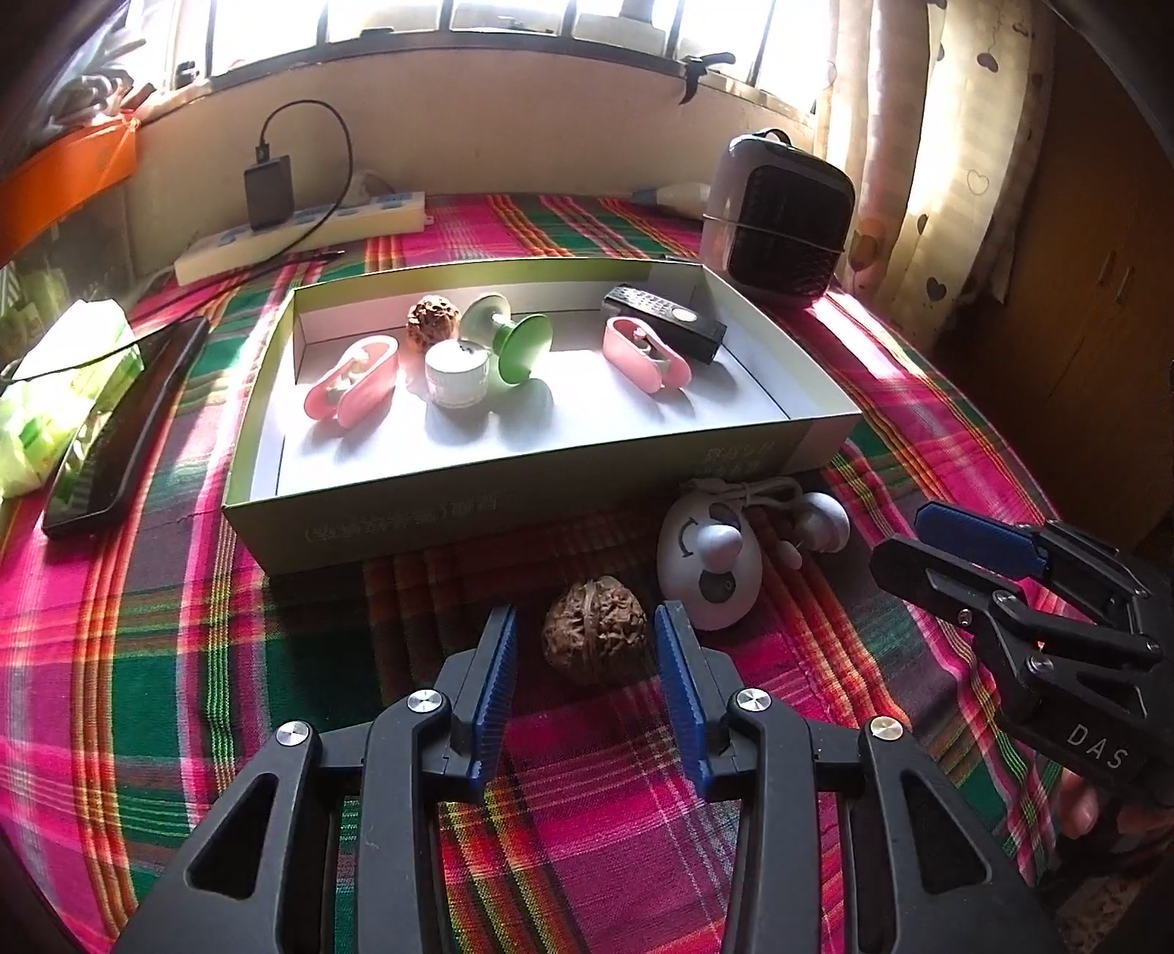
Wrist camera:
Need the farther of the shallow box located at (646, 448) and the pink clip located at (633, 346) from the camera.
The pink clip is more distant.
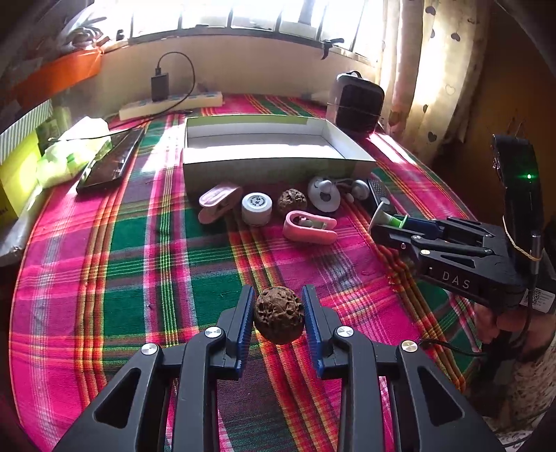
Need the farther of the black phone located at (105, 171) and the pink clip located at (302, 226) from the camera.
The black phone is more distant.
